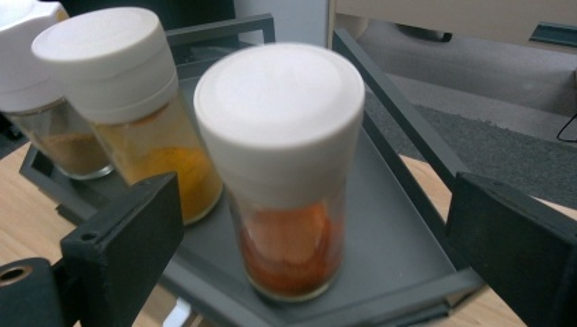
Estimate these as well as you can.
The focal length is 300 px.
From the camera, point (550, 67) is more distant than the dark grey tray at (400, 232) by 132.2 centimeters.
Out of point (479, 52) and point (108, 127), closest to the camera is point (108, 127).
The distance separating point (108, 127) and the dark grey tray at (400, 232) is roughly 18.5 centimeters.
Relative to the camera, point (100, 181) sits at a depth of 24.1 centimeters.
In camera coordinates, point (364, 44) has a depth of 178.8 centimeters.
In camera coordinates, point (444, 265) has a depth of 18.3 centimeters.
The depth of point (437, 41) is 175.2 centimeters.
